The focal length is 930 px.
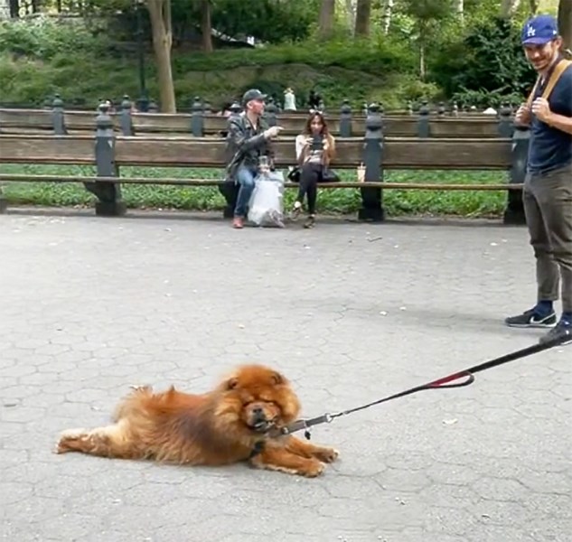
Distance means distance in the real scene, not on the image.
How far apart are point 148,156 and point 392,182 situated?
3.04m

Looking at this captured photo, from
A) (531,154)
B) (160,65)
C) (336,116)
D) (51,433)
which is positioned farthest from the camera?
(160,65)

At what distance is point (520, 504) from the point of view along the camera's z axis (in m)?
3.86

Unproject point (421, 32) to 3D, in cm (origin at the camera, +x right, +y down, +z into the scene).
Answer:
(493, -869, 3362)

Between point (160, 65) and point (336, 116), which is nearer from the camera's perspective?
point (336, 116)

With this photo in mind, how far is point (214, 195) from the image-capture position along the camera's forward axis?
40.1 feet

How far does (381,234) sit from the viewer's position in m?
10.1

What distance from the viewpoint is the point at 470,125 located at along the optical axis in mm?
15516

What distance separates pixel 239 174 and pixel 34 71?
26098mm

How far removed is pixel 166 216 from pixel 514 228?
4.19 meters

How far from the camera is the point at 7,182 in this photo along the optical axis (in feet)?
43.7

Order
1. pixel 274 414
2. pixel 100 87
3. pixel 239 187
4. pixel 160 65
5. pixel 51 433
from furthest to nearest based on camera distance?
pixel 100 87 → pixel 160 65 → pixel 239 187 → pixel 51 433 → pixel 274 414

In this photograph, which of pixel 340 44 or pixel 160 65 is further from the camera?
pixel 340 44

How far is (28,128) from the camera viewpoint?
65.2ft

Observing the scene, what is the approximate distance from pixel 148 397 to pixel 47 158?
8115mm

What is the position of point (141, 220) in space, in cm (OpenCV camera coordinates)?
(-174, -60, 1113)

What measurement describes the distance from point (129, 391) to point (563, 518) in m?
2.48

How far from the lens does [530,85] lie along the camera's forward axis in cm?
2783

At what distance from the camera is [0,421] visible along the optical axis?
4816 millimetres

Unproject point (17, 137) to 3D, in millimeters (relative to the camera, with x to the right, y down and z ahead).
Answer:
(-3458, -1717, 11922)

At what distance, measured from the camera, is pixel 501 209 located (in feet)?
36.6

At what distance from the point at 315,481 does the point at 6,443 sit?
157 centimetres

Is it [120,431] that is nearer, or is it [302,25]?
[120,431]
